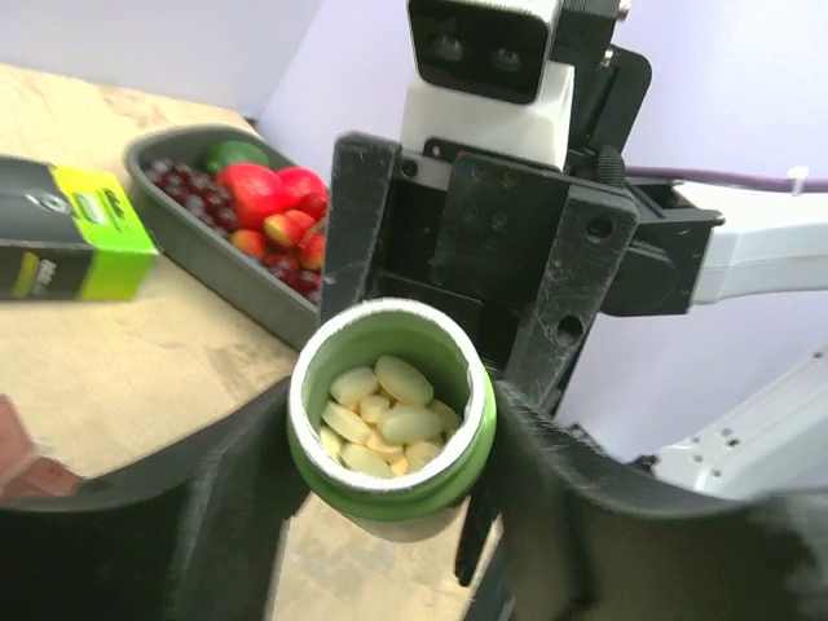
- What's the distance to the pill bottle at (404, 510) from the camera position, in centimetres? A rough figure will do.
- around 11 cm
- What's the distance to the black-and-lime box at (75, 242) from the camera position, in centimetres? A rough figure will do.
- around 34 cm
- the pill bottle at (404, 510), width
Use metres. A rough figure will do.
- around 0.05 m
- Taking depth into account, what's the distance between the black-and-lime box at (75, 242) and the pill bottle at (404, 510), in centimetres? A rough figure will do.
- around 35 cm
